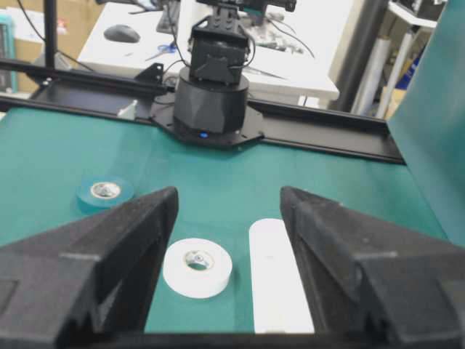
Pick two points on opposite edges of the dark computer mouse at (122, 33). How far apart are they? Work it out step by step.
Real size ≈ 9.8 cm
Endpoints: (104, 31), (139, 35)
Size in pixels = √((139 - 104)² + (35 - 31)²) = 35 px
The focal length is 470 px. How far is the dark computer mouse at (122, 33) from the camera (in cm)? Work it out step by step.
Distance from the camera = focal length · real size / size in pixels = 470 · 9.8 / 35 = 131.6 cm
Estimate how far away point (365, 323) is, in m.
0.083
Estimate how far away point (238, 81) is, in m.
0.789
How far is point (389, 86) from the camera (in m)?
2.805
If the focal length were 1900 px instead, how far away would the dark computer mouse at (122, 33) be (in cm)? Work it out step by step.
Distance from the camera = focal length · real size / size in pixels = 1900 · 9.8 / 35 = 532.0 cm
